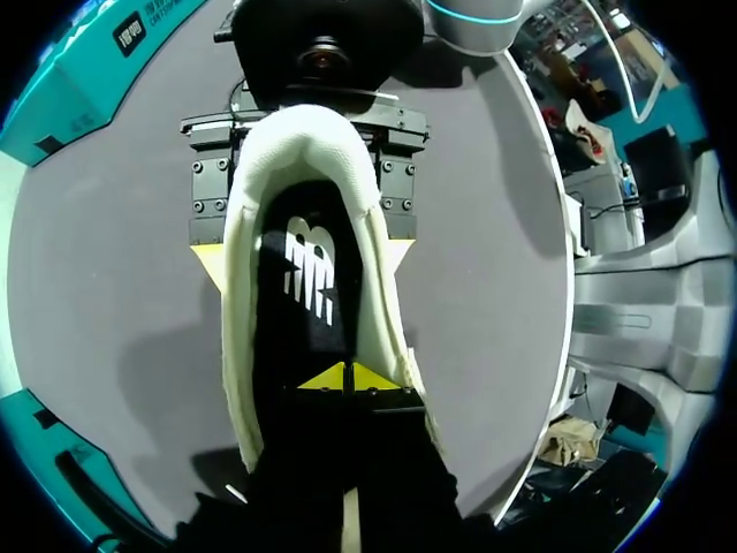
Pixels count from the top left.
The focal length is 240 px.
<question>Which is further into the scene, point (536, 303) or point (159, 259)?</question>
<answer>point (536, 303)</answer>
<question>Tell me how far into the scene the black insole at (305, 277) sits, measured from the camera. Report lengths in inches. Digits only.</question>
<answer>5.0</answer>
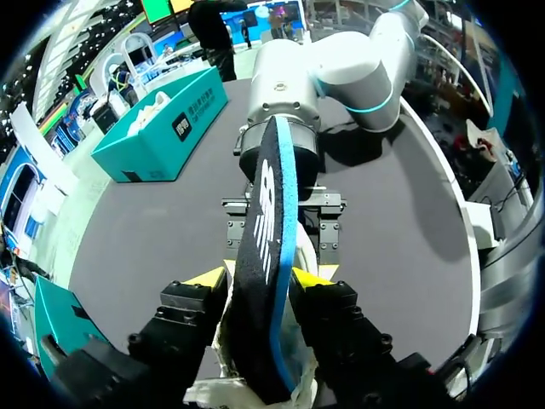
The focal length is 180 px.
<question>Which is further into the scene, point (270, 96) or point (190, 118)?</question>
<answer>point (190, 118)</answer>
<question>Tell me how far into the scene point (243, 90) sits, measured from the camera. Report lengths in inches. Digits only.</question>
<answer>23.0</answer>
